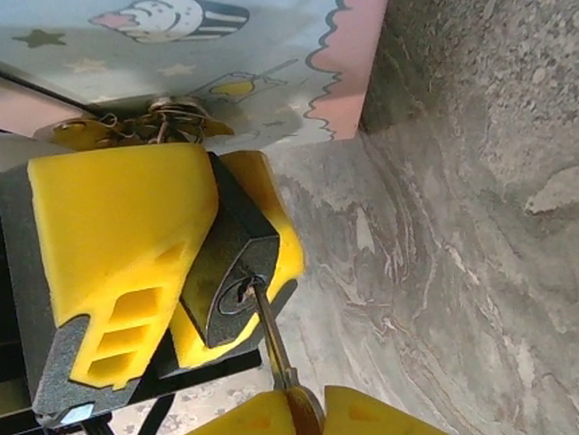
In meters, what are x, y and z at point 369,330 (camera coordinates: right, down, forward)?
(0.033, 0.047, 0.218)

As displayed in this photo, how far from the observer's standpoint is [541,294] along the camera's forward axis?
0.319ft

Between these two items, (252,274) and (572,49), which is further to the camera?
(252,274)

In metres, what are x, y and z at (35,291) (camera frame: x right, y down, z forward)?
(-0.052, 0.015, 0.107)

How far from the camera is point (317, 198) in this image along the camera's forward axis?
28.2 cm

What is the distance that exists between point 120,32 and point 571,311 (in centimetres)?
8.8

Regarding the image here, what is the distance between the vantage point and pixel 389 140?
0.166 metres

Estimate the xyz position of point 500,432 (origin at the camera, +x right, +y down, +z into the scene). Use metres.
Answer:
(0.049, 0.050, 0.120)

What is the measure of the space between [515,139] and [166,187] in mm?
66

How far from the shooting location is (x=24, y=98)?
0.314 feet

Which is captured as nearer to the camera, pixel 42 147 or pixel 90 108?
pixel 90 108

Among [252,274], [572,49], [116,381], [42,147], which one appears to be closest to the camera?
[572,49]

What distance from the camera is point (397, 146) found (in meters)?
0.158

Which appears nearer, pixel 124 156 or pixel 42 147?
pixel 124 156

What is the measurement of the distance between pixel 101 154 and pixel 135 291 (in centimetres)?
2.7

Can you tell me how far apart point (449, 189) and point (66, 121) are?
0.089 metres

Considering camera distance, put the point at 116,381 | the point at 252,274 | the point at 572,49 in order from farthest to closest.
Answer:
the point at 116,381 → the point at 252,274 → the point at 572,49

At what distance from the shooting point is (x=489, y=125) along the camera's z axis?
0.107 m

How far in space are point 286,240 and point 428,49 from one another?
0.060 metres

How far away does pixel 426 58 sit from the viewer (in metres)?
0.132

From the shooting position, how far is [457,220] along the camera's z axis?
0.127 meters

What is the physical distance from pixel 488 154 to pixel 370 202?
0.277 ft

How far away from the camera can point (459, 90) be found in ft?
0.385
